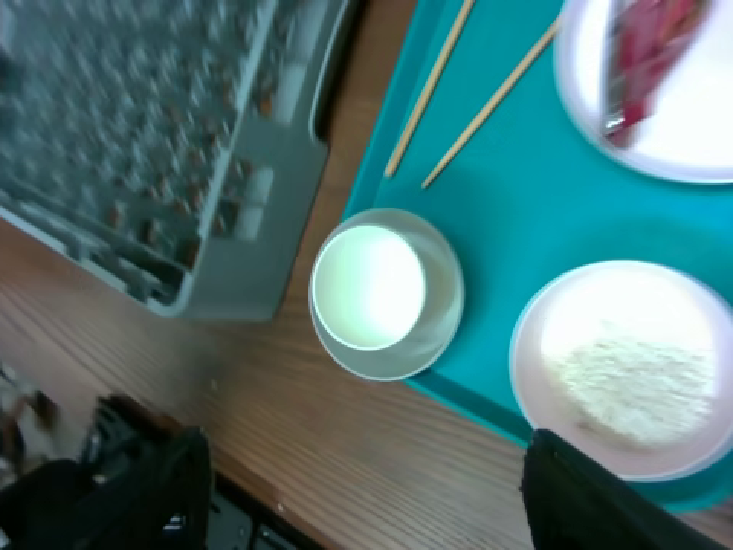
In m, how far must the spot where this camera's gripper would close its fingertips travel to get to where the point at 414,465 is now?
0.31

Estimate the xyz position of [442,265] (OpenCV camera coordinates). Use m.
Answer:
(0.047, -0.006, 0.306)

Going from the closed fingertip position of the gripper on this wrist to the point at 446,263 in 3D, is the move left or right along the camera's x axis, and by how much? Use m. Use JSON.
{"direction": "right", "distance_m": 0.050}

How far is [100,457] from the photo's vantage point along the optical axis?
0.53 metres

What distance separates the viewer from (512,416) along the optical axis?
34.3cm

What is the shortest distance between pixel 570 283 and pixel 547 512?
23.5 cm

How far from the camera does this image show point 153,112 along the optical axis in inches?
20.40

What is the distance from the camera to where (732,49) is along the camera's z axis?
0.951 ft

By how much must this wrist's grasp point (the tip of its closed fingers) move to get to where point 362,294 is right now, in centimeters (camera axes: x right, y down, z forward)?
(-0.2, -2.2, 21.8)

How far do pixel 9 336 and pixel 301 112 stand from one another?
0.57 meters

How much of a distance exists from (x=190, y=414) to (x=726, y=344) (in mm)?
456

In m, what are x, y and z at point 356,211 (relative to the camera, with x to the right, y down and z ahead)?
(-0.008, -0.052, 0.404)

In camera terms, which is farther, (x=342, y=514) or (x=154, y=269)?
(x=154, y=269)

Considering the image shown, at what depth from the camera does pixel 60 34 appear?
1.967 ft

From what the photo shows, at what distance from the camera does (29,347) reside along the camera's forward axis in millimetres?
655

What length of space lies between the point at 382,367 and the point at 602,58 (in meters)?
0.25

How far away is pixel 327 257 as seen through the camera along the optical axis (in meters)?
0.32

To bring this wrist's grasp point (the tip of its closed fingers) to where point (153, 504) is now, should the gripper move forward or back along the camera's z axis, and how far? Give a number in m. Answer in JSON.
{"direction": "back", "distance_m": 0.024}

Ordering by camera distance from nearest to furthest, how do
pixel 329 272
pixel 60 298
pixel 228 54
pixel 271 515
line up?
pixel 329 272
pixel 271 515
pixel 228 54
pixel 60 298

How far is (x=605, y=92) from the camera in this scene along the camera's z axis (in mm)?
299

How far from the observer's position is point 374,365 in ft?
1.15

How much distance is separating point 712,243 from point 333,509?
0.34 metres

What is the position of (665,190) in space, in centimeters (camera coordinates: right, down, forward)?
(18.7, -5.3, 30.8)

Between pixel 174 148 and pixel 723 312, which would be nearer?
pixel 723 312

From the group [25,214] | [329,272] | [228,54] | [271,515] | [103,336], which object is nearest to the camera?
[329,272]

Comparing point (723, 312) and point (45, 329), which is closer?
point (723, 312)

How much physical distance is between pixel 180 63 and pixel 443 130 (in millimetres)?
298
